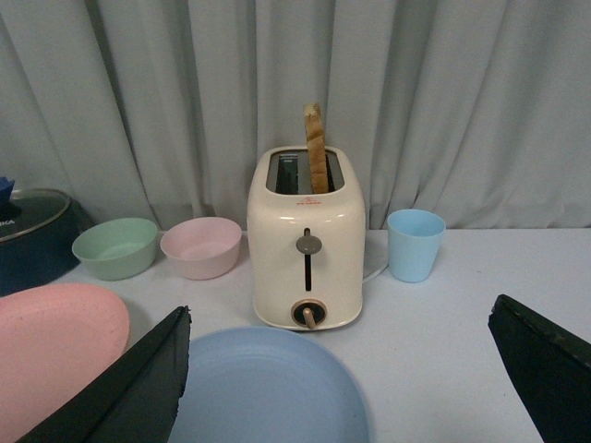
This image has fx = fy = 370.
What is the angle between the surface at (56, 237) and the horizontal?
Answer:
~86°
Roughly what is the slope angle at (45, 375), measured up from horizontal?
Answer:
~1°
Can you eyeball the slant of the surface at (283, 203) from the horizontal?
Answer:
~4°
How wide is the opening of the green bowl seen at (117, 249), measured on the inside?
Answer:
~10.8 cm
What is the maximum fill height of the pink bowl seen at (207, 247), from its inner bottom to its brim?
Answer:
~4.4 cm
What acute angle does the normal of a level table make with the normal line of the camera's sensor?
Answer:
~60°
